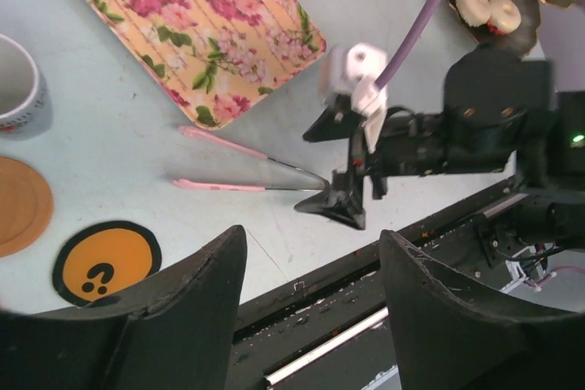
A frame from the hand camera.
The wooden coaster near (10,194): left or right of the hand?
left
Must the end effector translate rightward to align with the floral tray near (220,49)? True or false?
false
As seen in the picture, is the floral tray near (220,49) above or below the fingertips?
above
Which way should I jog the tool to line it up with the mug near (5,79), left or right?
left
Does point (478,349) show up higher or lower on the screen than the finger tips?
lower
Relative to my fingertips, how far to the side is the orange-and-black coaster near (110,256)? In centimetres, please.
left: 19.3 centimetres
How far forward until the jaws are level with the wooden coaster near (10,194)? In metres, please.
0.114 metres
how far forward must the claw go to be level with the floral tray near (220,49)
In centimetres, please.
31.2 centimetres
